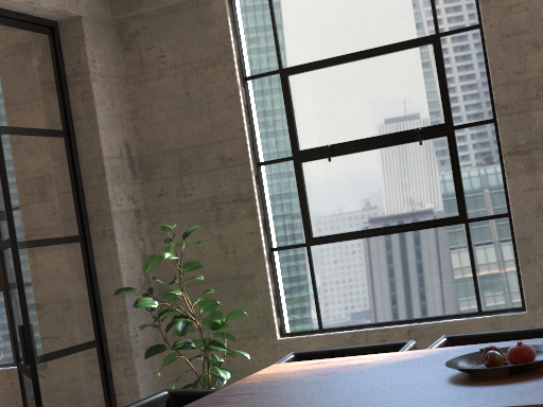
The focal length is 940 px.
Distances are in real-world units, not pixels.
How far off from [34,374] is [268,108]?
8.51ft

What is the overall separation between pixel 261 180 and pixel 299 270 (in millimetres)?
709

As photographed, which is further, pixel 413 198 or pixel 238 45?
pixel 238 45

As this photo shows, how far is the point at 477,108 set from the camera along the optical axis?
6.17m

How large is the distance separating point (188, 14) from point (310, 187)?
1.56 m

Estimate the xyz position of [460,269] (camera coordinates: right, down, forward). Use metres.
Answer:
(1.27, 0.44, 6.24)

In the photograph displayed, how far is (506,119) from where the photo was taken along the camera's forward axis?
6.02 meters

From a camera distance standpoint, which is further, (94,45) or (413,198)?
(94,45)

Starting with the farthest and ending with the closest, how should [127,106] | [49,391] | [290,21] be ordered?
[127,106]
[290,21]
[49,391]

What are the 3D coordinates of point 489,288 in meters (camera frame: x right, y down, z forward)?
(1.45, 0.57, 6.17)

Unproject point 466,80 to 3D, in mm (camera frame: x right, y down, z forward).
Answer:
(1286, -815, 6195)

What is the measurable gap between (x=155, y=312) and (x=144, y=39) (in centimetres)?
204

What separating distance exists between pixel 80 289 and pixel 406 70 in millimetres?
2736

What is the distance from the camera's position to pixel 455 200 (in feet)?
20.5

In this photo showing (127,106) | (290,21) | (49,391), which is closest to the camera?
(49,391)

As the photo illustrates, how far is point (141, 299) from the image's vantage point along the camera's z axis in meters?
6.36

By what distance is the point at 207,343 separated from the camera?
253 inches

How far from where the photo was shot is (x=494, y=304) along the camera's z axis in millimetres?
6157

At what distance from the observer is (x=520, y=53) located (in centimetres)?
598

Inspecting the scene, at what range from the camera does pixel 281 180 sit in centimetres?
676

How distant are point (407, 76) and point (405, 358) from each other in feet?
9.34

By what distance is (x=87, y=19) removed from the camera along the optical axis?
6856 mm
